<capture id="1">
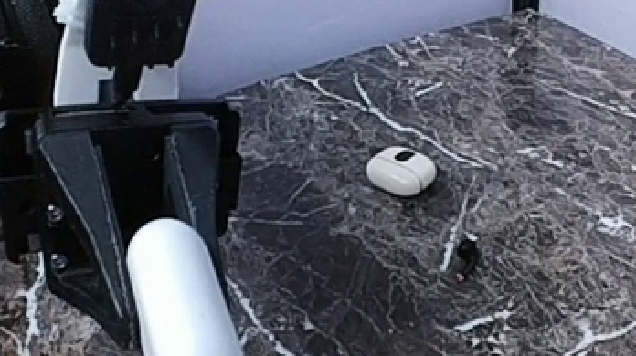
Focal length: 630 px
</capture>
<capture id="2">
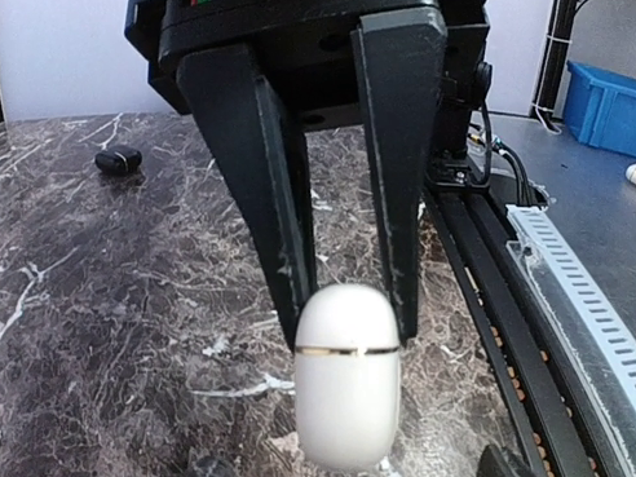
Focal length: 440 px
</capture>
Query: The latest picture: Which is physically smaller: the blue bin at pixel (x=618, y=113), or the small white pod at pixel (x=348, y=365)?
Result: small white pod
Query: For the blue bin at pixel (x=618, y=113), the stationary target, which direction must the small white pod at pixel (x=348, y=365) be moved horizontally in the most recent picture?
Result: right
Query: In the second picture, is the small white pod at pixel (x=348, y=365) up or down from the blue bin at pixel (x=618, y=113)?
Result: down
